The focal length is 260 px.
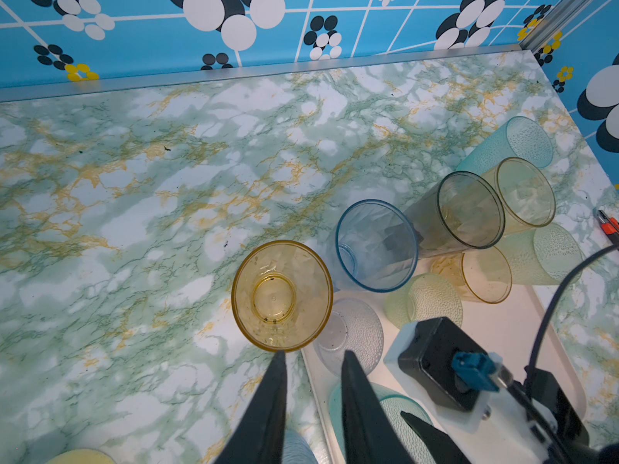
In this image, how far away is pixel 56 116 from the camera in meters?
0.35

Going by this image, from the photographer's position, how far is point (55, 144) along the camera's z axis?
13.34 inches

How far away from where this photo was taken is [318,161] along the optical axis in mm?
411

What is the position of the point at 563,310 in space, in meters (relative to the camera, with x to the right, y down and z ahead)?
(0.420, 0.122, 0.432)

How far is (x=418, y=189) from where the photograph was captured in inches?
17.09

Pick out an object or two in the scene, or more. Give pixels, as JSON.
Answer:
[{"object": "upright amber glass", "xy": [281, 295]}]

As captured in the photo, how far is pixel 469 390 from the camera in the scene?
143mm

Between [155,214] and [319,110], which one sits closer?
[155,214]

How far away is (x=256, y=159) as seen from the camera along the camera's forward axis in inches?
15.38

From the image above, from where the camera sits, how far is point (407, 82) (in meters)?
0.49

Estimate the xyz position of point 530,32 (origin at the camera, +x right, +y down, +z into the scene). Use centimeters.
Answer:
(54.7, -46.4, 60.7)

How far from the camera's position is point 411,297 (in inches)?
11.75

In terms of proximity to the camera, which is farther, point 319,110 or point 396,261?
point 319,110

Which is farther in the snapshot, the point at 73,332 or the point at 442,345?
the point at 73,332

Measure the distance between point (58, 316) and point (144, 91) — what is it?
29.9 cm

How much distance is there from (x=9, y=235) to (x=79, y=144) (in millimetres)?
125

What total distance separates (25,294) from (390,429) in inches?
16.05

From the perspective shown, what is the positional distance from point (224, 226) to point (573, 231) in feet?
2.04
